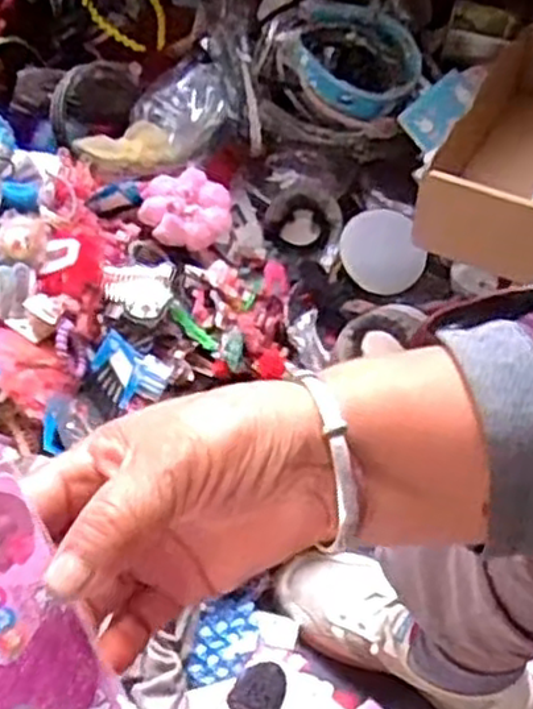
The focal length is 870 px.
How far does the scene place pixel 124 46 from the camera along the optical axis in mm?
1166

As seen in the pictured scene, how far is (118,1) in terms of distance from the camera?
1230mm

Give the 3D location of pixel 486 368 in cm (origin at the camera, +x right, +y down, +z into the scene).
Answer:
(7.7, 0.5, 31.1)

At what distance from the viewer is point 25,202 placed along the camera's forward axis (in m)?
0.955

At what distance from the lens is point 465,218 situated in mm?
783

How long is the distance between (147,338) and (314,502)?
2.016 ft

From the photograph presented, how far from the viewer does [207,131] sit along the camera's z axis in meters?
1.059

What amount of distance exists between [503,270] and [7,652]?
631 mm

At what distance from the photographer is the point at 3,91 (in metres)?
1.225

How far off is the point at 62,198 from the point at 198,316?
20.8cm

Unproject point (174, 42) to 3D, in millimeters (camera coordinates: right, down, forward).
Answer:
(-131, -438, 1246)

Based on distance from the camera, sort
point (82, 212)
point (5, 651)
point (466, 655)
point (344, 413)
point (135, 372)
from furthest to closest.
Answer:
point (82, 212), point (135, 372), point (466, 655), point (344, 413), point (5, 651)

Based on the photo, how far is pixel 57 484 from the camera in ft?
0.988

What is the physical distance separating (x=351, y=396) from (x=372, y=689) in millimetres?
548

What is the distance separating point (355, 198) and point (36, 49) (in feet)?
1.637

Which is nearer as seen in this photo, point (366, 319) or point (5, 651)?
point (5, 651)

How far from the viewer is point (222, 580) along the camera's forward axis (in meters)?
0.324

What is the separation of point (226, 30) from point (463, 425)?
34.92 inches

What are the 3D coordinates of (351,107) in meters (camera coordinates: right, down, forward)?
(0.096, -0.281, 1.018)

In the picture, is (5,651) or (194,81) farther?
(194,81)

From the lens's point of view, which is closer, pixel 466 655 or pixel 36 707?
pixel 36 707

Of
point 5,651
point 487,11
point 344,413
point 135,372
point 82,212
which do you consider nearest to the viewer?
point 5,651

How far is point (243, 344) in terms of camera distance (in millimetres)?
896
